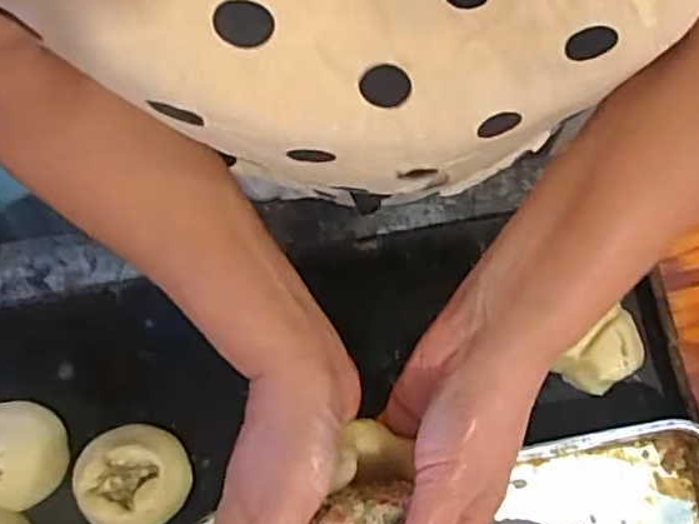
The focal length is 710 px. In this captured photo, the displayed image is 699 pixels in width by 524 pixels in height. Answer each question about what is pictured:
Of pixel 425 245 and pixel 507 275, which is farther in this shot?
pixel 425 245

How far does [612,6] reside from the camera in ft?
0.787

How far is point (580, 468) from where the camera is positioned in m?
0.538

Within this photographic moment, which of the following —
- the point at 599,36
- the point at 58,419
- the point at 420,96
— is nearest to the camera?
the point at 599,36

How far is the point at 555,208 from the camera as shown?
300 mm

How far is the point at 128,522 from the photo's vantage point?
54.3 cm

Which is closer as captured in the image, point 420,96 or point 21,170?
point 420,96

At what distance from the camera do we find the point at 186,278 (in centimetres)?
33.5

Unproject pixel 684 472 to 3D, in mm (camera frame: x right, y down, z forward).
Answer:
(269, 168, 528)

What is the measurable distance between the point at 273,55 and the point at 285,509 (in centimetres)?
17.8

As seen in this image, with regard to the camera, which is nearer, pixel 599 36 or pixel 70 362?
pixel 599 36

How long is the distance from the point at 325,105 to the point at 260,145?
0.034 m

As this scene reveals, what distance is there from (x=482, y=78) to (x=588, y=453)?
1.212ft

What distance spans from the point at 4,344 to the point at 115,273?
0.323ft

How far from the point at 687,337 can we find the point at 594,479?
13.5cm

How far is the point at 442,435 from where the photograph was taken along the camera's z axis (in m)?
0.297

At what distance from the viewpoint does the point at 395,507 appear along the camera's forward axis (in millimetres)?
309

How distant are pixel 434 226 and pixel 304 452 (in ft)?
1.075

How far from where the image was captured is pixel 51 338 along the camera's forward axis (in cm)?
62.0

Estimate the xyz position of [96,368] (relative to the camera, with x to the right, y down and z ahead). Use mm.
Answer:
(-197, 86, 612)

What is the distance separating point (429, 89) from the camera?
0.275 meters

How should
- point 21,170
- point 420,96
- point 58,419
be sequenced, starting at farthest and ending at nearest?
point 58,419
point 21,170
point 420,96

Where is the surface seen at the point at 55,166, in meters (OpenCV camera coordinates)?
(-0.127, -0.042, 0.344)
